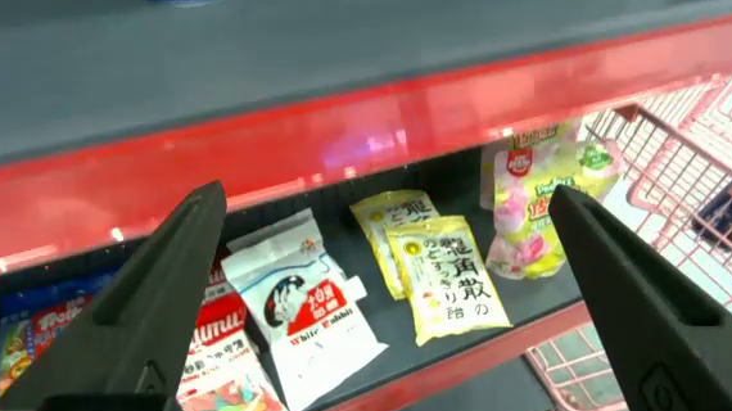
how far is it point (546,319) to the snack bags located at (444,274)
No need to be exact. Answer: about 0.15 m
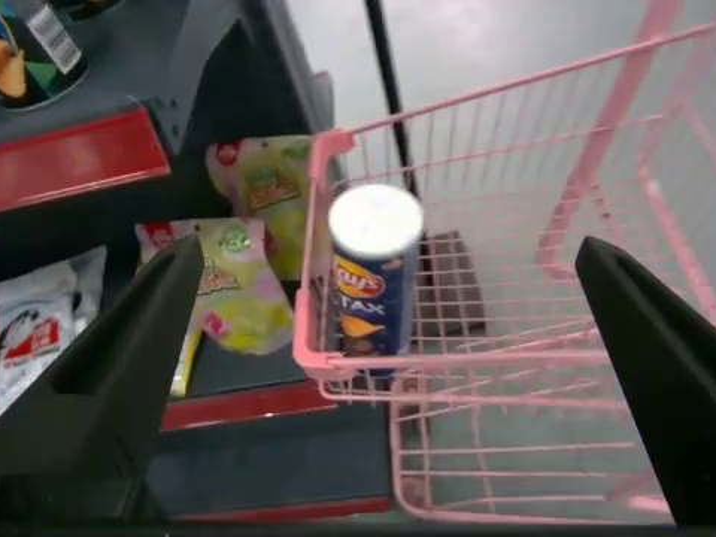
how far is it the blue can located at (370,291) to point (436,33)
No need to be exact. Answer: about 1.97 m
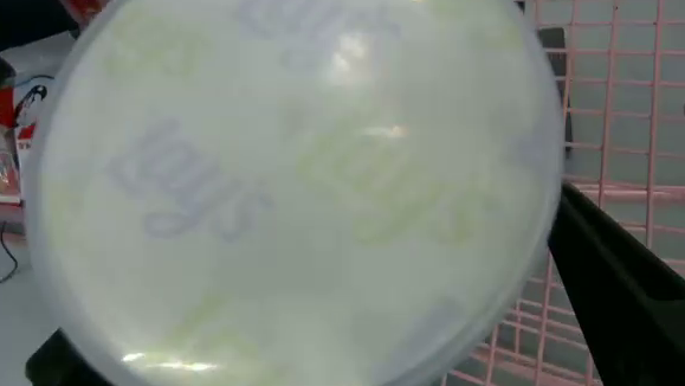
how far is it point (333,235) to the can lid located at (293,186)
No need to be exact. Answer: about 0.01 m
